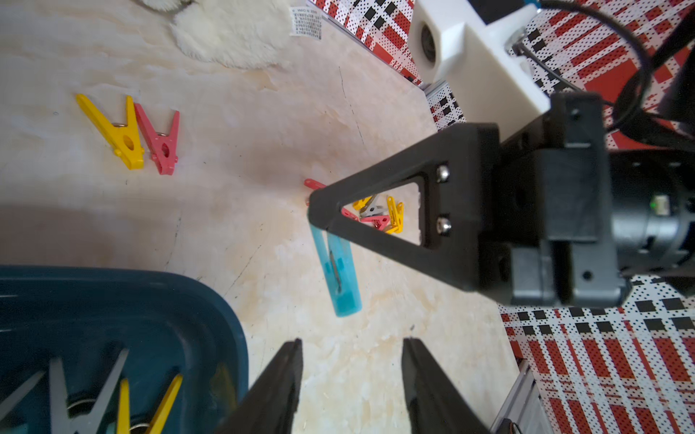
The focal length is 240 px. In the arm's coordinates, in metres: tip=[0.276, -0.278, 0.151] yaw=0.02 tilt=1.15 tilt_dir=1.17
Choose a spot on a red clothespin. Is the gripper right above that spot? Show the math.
Red clothespin: at (160, 142)
Spot straight below the gripper: (229, 357)
Gap right in the picture ~ -0.089 m
Gap up in the picture ~ 0.135 m
Picture right, in the arm's axes = (cos(yaw), sin(yaw)) = (cos(0.02), sin(0.02)) = (1.000, 0.020)
Picture up, in the arm's axes = (-sin(yaw), cos(yaw)) = (-0.020, 1.000)
Move = gap right * picture right + gap up * picture up = -0.089 * (1.000, 0.020) + 0.135 * (-0.020, 1.000) = (-0.092, 0.133) m
Target = tip + move = (0.276, -0.278) + (-0.092, 0.133) = (0.184, -0.145) m
Length of the move = sqrt((-0.092)**2 + 0.133**2) = 0.162 m
Lined up (within 0.02 m)? 0.162 >= 0.02, so no
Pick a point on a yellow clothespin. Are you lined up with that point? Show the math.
Yellow clothespin: at (121, 136)
Spot straight below the gripper: (229, 357)
Gap right in the picture ~ -0.109 m
Gap up in the picture ~ 0.127 m
Picture right, in the arm's axes = (cos(yaw), sin(yaw)) = (cos(0.02), sin(0.02)) = (1.000, 0.020)
Picture up, in the arm's axes = (-sin(yaw), cos(yaw)) = (-0.020, 1.000)
Move = gap right * picture right + gap up * picture up = -0.109 * (1.000, 0.020) + 0.127 * (-0.020, 1.000) = (-0.112, 0.125) m
Target = tip + move = (0.276, -0.278) + (-0.112, 0.125) = (0.164, -0.153) m
Length of the move = sqrt((-0.112)**2 + 0.125**2) = 0.168 m
Lined up (within 0.02 m)? 0.168 >= 0.02, so no
